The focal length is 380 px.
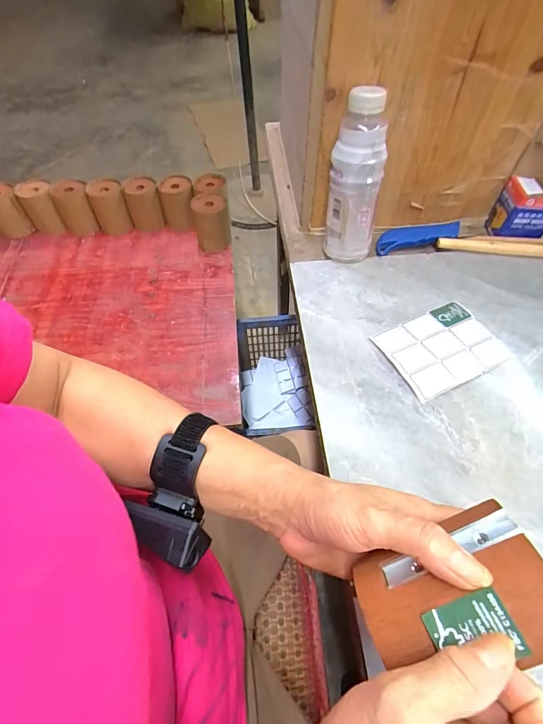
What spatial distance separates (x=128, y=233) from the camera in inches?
38.15

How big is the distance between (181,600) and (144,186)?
0.91 metres

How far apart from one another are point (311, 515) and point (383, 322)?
301mm

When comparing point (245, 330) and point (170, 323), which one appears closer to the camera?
point (170, 323)

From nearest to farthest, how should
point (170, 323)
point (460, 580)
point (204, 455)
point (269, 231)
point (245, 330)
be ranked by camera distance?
point (460, 580)
point (204, 455)
point (170, 323)
point (245, 330)
point (269, 231)

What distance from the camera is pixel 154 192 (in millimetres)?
915

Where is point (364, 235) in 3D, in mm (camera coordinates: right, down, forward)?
(126, -172, 509)

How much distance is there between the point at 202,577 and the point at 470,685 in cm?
21.3

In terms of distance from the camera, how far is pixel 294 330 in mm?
1089

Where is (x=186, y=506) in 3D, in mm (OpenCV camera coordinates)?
(-62, 106, 276)

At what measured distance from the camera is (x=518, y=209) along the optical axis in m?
0.52

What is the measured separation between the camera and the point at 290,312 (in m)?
1.07

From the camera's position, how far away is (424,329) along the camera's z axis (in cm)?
46.3

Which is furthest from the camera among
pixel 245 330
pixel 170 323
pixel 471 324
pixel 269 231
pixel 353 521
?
pixel 269 231

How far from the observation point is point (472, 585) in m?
0.19

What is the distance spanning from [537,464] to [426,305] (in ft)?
0.72

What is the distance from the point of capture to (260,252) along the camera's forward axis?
1584 mm

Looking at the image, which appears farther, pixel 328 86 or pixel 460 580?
pixel 328 86

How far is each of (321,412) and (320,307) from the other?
0.15 meters

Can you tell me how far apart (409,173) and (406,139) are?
5.0 centimetres

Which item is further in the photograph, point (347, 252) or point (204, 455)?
point (347, 252)

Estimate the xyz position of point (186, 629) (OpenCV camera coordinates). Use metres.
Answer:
(-0.063, 0.198, 0.278)

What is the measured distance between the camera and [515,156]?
0.51 m
